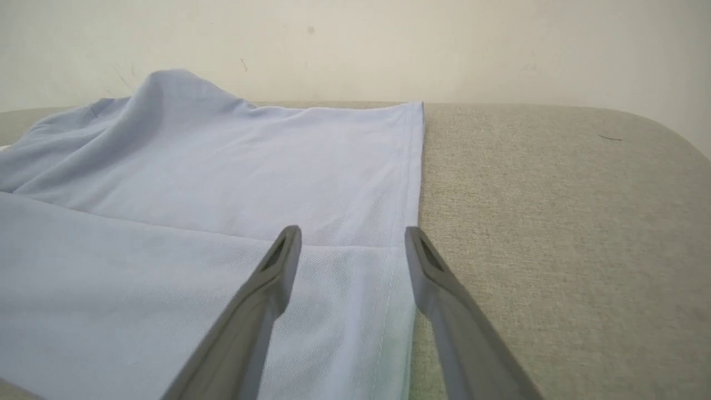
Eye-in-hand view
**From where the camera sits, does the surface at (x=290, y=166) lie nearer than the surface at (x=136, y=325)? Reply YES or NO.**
NO

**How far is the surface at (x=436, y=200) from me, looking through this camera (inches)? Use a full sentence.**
The depth of the surface at (x=436, y=200) is 7.8 inches.

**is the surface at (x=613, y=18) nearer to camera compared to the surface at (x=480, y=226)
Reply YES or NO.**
NO

